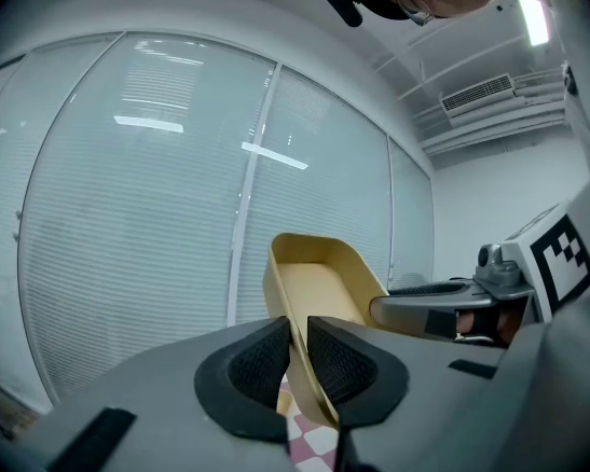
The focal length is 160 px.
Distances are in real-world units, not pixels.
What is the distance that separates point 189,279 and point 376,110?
6.088 feet

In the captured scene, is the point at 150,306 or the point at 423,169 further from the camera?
the point at 423,169

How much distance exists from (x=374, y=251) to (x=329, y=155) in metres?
0.678

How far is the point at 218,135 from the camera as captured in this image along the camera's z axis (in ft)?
1.955

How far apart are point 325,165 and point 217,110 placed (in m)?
0.610

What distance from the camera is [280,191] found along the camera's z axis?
2.393 ft

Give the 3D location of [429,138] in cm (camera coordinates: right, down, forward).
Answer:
(190.8, -139.6, 171.0)

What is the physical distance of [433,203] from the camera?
1649 millimetres

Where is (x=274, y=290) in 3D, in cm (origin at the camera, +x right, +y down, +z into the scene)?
(-1.6, 4.2, 12.0)

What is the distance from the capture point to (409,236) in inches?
49.72

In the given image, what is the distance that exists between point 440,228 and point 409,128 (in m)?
1.269

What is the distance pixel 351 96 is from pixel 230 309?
5.325ft

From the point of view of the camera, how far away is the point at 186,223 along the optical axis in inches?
21.18

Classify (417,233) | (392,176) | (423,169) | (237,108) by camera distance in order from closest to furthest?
1. (237,108)
2. (392,176)
3. (417,233)
4. (423,169)

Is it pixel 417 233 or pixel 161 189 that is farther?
pixel 417 233

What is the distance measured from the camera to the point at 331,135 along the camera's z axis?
899 millimetres

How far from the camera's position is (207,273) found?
0.567 meters

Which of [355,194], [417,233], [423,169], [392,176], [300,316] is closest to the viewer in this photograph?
[300,316]

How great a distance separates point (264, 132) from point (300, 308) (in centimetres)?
80.6

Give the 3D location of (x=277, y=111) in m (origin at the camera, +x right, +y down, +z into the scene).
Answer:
(-0.092, -0.655, 0.733)

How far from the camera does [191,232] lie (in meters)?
0.546

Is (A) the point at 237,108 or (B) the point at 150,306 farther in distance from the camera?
(A) the point at 237,108

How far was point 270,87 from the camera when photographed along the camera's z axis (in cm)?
70.7
